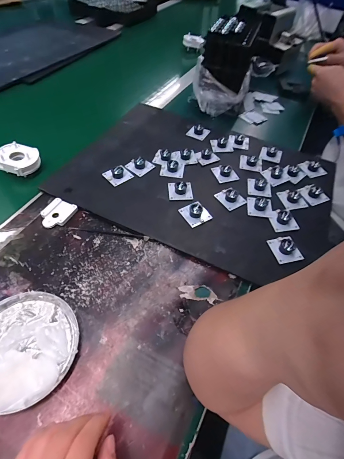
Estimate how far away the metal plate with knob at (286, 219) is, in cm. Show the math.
Edge pixels: (269, 221), (296, 221)
Real size ≈ 4.6 cm
Apparent size = 296 − 269 = 27 px
Focal length ≈ 260 px
Distance from the camera = focal length × real size / apparent size = 260 × 4.6 / 27 = 44.3 cm
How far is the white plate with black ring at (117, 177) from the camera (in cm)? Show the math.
Edge pixels: (101, 174), (134, 176)
Real size ≈ 6.0 cm
Apparent size = √((134 − 101)² + (176 − 174)²) = 33 px
Distance from the camera = focal length × real size / apparent size = 260 × 6.0 / 33 = 47.3 cm
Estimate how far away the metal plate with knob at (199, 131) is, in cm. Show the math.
Edge pixels: (190, 128), (206, 137)
Real size ≈ 4.1 cm
Apparent size = √((206 − 190)² + (137 − 128)²) = 18 px
Distance from the camera = focal length × real size / apparent size = 260 × 4.1 / 18 = 59.2 cm
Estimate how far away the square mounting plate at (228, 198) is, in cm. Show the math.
Edge pixels: (214, 195), (246, 203)
Real size ≈ 6.0 cm
Apparent size = √((246 − 214)² + (203 − 195)²) = 33 px
Distance from the camera = focal length × real size / apparent size = 260 × 6.0 / 33 = 47.3 cm
